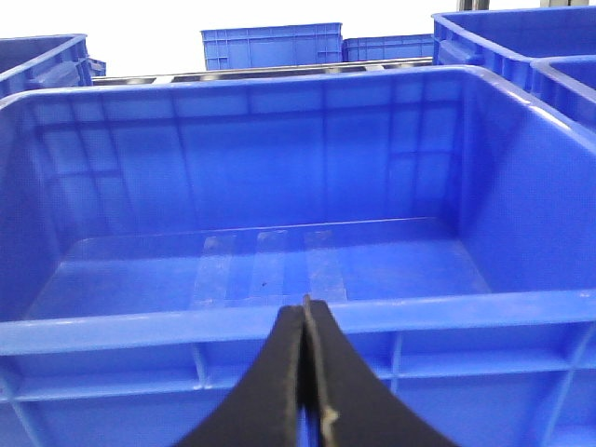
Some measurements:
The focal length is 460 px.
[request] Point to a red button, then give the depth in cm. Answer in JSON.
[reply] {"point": null, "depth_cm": null}
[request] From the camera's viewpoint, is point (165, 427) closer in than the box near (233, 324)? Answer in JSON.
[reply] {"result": false}
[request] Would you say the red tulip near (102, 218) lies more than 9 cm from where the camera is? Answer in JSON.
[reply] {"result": null}
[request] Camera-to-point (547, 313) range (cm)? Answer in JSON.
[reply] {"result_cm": 14.9}
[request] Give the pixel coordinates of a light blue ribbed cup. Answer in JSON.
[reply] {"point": null}
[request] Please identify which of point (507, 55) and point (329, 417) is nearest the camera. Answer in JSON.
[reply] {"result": "point (329, 417)"}
